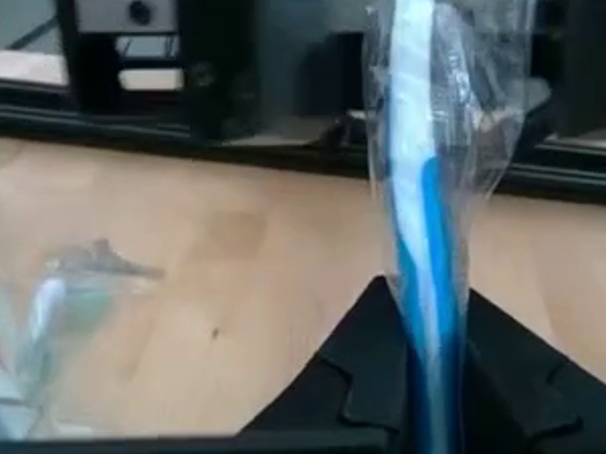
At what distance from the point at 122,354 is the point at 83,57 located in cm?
22.8

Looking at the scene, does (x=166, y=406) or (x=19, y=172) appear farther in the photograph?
(x=19, y=172)

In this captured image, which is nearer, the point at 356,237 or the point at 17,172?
the point at 356,237

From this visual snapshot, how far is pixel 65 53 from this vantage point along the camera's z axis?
16.6 centimetres

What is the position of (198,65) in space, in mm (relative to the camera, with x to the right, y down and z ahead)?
(-23, -36, 148)

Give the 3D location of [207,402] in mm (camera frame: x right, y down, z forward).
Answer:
(-47, 88, 339)

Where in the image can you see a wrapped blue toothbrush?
(443,79)

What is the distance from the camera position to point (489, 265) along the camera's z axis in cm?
44.1

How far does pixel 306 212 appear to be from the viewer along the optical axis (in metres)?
0.480

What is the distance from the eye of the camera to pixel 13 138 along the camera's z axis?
0.545m

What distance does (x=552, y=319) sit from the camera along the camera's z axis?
398 mm

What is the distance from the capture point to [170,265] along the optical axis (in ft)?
1.397

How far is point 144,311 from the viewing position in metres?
0.390

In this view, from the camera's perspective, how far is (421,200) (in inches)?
3.48

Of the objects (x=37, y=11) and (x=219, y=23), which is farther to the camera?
(x=37, y=11)

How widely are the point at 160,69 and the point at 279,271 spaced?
26.2cm

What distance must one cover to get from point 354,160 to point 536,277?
168mm

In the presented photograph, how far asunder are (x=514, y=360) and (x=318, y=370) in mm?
22
